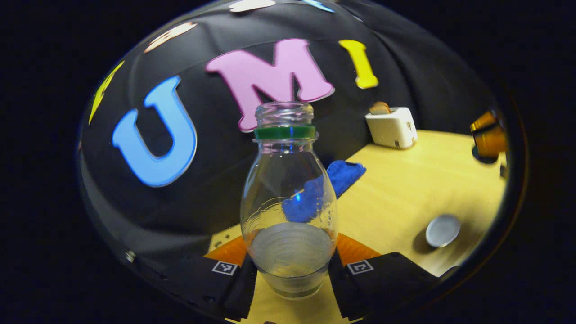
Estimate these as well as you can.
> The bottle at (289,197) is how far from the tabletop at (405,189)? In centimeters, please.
Just about 37.0 centimeters.
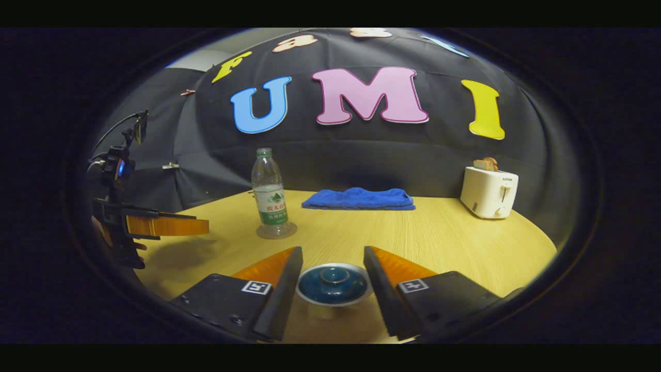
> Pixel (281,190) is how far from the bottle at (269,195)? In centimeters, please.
Just about 3.2 centimeters.
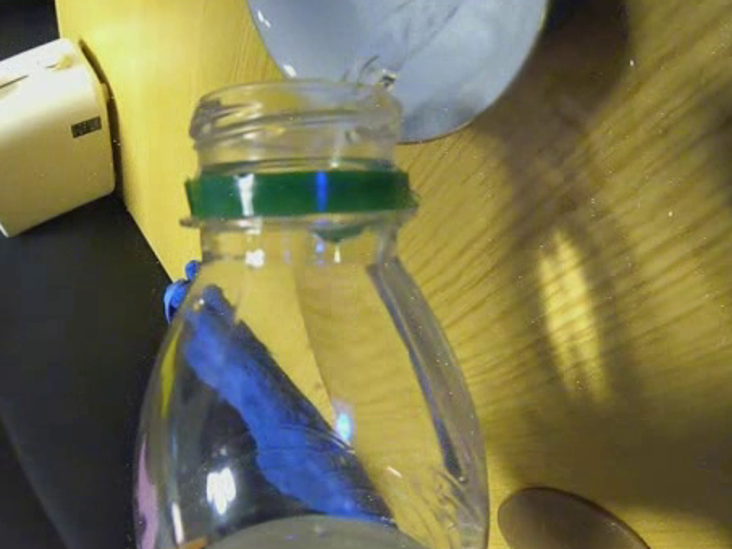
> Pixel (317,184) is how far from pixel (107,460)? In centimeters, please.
Just about 44.2 centimeters.
